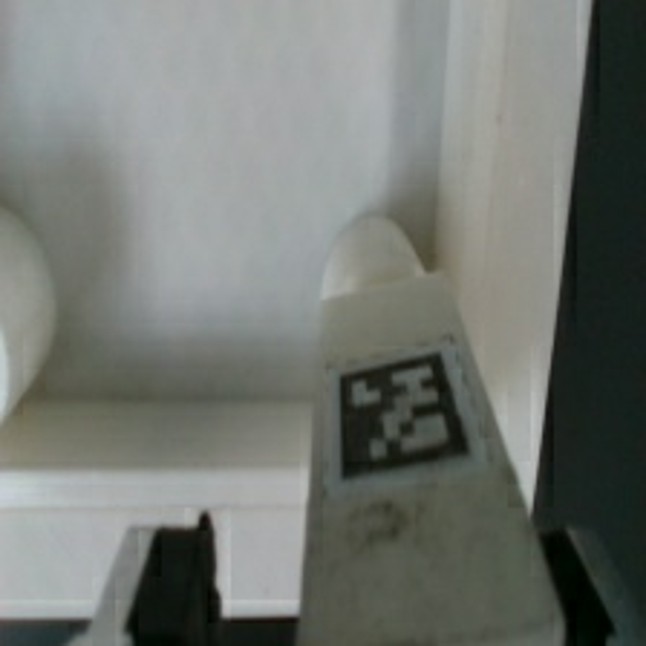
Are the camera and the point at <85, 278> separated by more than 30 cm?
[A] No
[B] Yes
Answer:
A
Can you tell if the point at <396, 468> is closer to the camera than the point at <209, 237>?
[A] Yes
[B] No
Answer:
A
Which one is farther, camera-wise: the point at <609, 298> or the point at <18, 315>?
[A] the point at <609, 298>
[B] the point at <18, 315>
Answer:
A
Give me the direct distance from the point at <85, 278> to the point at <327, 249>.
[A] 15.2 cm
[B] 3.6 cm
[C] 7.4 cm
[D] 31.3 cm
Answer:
C
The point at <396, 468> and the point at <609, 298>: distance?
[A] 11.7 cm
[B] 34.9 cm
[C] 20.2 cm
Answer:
A
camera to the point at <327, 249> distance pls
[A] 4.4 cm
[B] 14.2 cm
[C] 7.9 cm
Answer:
B
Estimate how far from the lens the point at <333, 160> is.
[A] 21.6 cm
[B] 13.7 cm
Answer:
B
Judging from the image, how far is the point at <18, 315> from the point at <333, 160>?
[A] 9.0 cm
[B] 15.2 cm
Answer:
A
